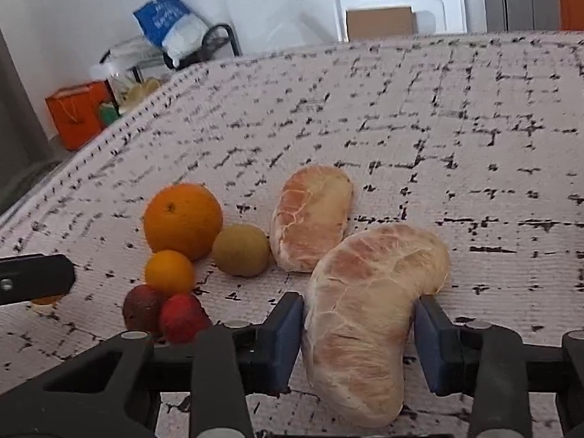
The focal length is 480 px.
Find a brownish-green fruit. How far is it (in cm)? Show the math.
Location: (240, 247)
Edge pixels: (241, 224), (241, 276)
Apparent span = 276 − 224 = 52 px
True span ≈ 2.4 cm
Depth = focal length × true span / apparent span = 480 × 2.4 / 52 = 22.2 cm
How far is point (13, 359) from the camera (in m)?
0.193
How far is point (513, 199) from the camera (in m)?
0.230
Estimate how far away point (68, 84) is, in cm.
223.5
